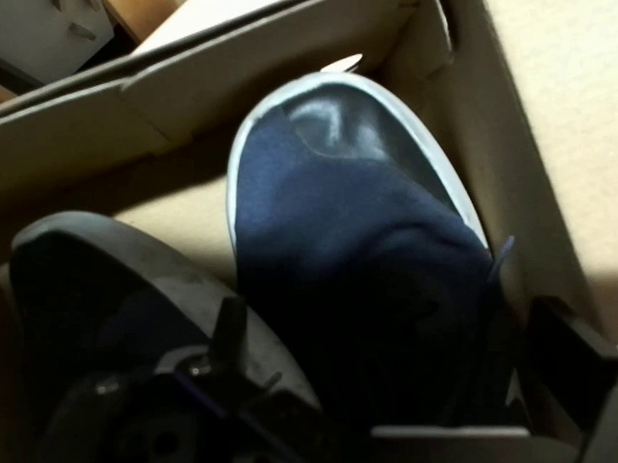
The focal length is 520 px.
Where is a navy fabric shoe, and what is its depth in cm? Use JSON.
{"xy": [364, 259], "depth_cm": 20.5}
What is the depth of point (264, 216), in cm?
21.0
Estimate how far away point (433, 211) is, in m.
0.194
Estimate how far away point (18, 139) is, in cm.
16.3
